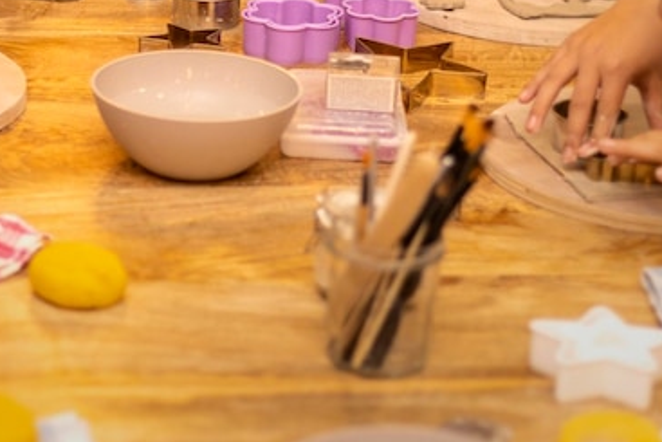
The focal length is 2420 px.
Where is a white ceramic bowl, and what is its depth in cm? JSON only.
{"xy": [195, 110], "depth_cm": 200.9}
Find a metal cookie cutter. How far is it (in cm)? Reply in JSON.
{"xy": [435, 73], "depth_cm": 212.4}
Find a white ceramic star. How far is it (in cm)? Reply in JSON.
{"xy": [601, 358], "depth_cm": 166.8}
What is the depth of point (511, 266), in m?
1.825
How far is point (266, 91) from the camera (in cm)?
200.5
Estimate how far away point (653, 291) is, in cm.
179.6
